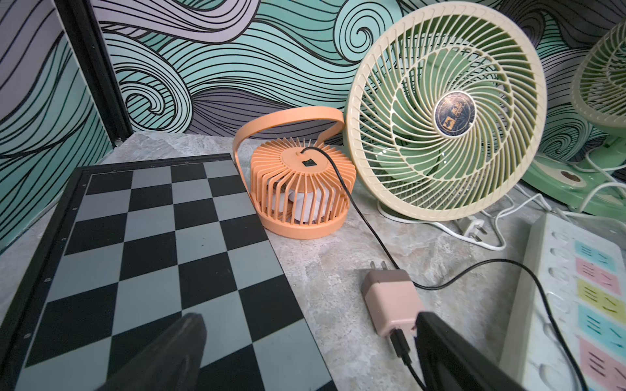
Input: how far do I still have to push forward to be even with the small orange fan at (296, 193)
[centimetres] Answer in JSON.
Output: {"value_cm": 13.4}
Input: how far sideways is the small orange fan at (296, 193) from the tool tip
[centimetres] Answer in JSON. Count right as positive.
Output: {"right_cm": -1.3}
